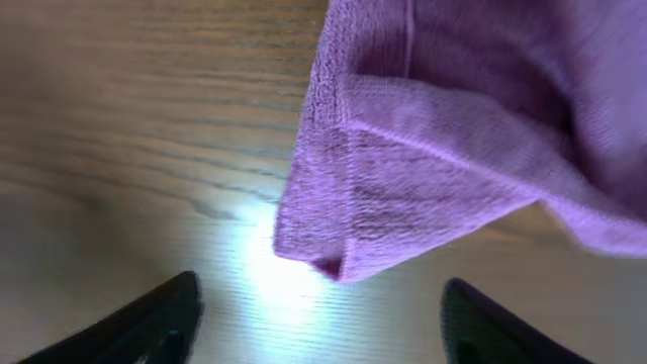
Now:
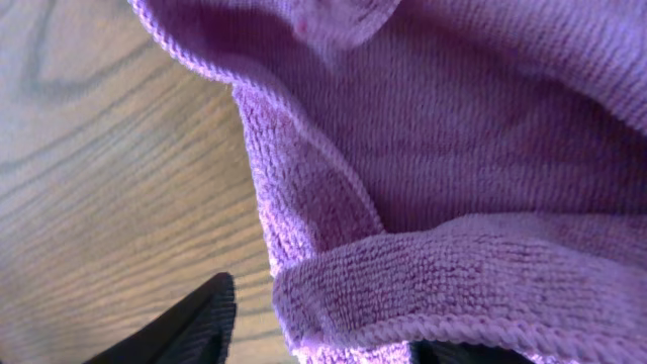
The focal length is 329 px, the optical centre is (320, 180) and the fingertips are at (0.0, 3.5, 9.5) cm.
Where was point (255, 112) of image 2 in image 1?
out of view
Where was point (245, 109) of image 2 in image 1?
out of view
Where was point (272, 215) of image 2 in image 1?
[342, 28]
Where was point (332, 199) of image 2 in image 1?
[388, 40]
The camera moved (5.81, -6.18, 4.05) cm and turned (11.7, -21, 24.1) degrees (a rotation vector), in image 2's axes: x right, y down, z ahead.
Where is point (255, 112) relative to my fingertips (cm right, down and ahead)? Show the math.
Same point in image 1: out of view, so can't triangulate
Estimated depth ≈ 12.4 cm
Right of the camera = (x - centre x) · depth / focal length = (255 - 320) · 12.4 / 329 = -2.4 cm
Down from the camera = (y - centre y) · depth / focal length = (112 - 180) · 12.4 / 329 = -2.6 cm
Offset = (right, down, depth) - fingertips = (-2.4, -2.6, 12.4) - (0.0, 3.5, 9.5) = (-2.4, -6.1, 2.9) cm
Would the fingertips close on that exact spot? no
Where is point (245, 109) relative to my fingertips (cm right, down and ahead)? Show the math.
Same point in image 1: out of view, so can't triangulate
Estimated depth ≈ 12.6 cm
Right of the camera = (x - centre x) · depth / focal length = (245 - 320) · 12.6 / 329 = -2.9 cm
Down from the camera = (y - centre y) · depth / focal length = (109 - 180) · 12.6 / 329 = -2.7 cm
Offset = (right, down, depth) - fingertips = (-2.9, -2.7, 12.6) - (0.0, 3.5, 9.5) = (-2.9, -6.2, 3.1) cm
Would the fingertips close on that exact spot? no
